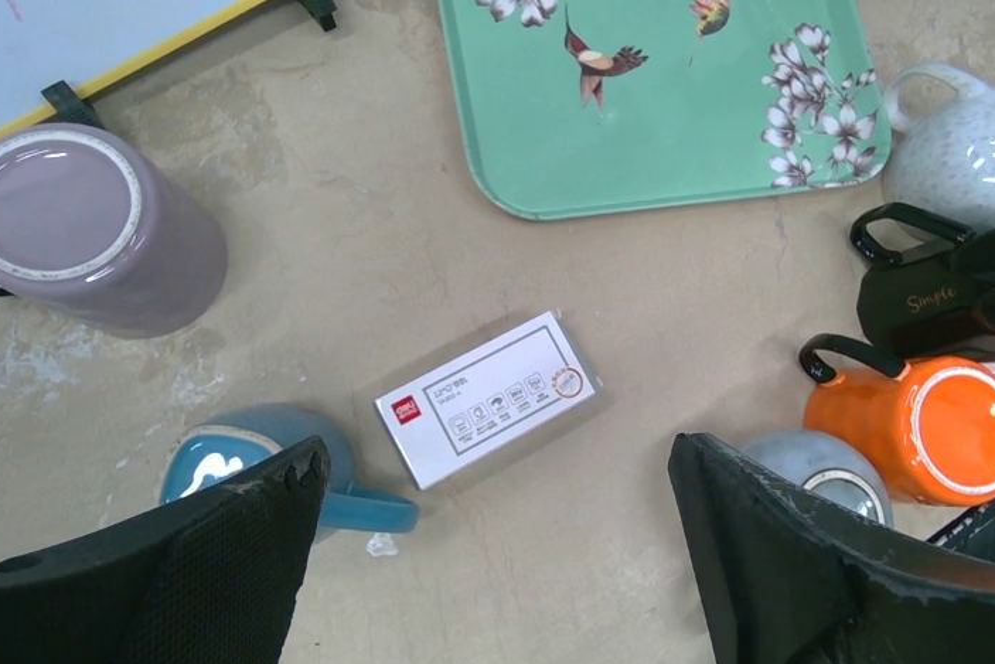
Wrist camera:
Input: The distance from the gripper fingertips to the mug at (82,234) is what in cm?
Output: approximately 24.0 cm
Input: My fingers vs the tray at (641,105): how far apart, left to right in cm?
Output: right: 7.5 cm
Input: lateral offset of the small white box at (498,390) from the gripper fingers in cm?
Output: left: 1.7 cm
